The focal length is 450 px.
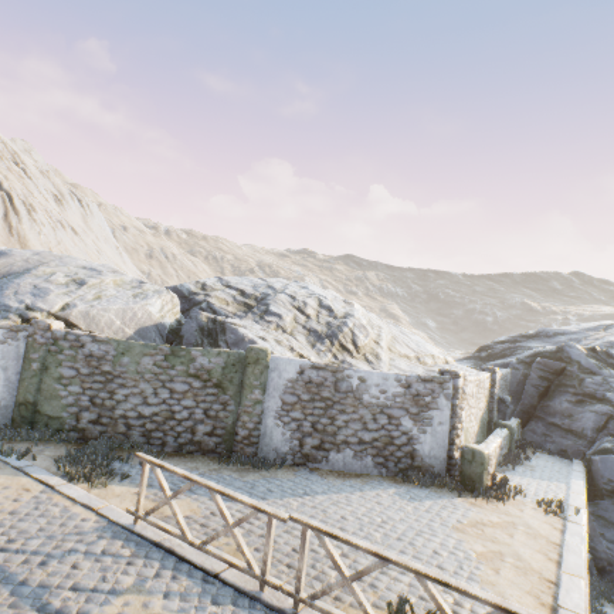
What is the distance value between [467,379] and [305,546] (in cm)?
893

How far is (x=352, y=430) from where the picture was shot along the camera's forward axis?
1366cm

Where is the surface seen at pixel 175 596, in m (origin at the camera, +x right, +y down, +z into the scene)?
(-1.90, 4.11, 6.85)

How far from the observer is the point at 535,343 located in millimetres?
29195

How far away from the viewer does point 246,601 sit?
696 centimetres

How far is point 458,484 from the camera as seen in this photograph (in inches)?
532

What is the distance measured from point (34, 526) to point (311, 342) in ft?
44.4

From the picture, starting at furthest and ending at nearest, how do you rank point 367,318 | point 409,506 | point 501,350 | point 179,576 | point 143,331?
point 501,350 → point 367,318 → point 143,331 → point 409,506 → point 179,576

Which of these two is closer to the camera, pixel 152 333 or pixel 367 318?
pixel 152 333

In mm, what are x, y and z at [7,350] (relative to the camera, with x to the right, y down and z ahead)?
(-8581, 1222, 12931)

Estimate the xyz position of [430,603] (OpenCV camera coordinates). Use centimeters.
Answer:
(192, 459, 759)

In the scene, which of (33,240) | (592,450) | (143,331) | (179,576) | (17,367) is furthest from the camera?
(33,240)

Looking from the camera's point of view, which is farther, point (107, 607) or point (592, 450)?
point (592, 450)

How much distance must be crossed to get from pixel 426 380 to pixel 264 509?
790cm

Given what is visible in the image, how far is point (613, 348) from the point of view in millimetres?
24345

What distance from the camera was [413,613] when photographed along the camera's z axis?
7167 mm

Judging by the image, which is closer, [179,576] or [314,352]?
[179,576]

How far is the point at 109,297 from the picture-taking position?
16618mm

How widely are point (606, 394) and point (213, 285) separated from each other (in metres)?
18.3

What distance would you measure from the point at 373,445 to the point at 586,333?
2083cm

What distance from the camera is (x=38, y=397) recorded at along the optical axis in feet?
42.6

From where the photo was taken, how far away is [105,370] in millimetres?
13160

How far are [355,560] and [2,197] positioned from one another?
4351 cm
